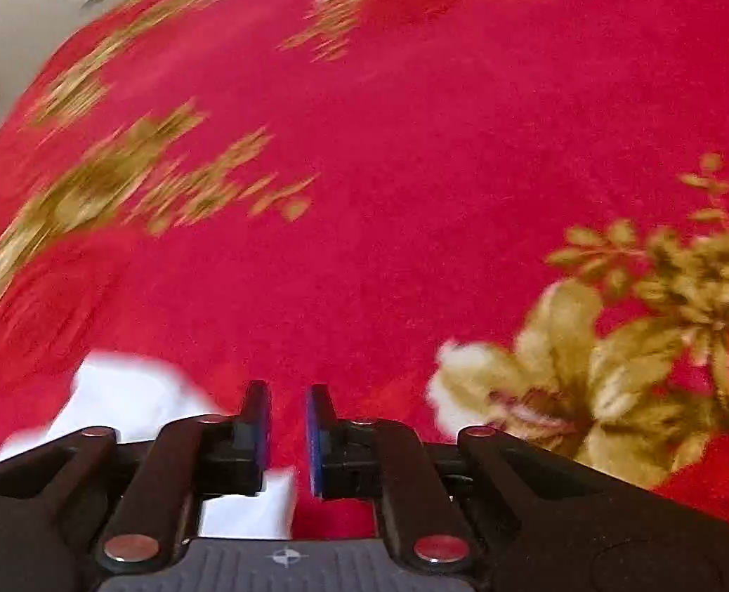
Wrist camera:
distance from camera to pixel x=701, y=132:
264 mm
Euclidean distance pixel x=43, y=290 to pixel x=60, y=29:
1793 mm
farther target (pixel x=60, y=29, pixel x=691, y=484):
pixel x=60, y=29
